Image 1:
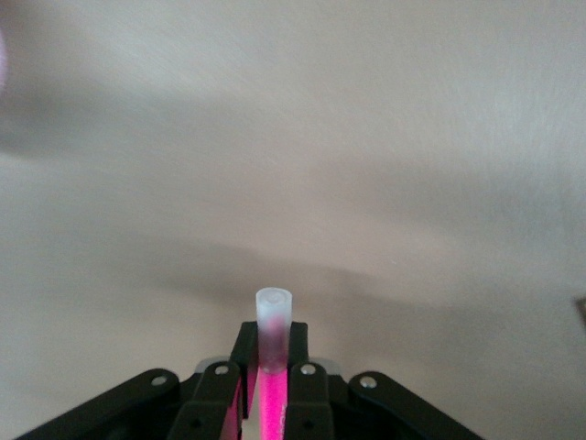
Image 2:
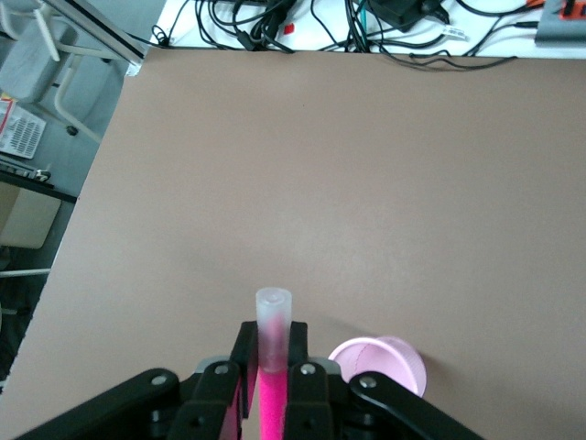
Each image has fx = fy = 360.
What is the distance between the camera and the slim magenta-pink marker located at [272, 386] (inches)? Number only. 6.2
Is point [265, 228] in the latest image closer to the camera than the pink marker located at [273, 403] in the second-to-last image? Nope.
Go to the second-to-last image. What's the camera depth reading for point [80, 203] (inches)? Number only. 8.7
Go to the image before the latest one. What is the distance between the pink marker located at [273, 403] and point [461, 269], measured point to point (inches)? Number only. 4.9
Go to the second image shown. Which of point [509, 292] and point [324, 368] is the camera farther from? point [509, 292]
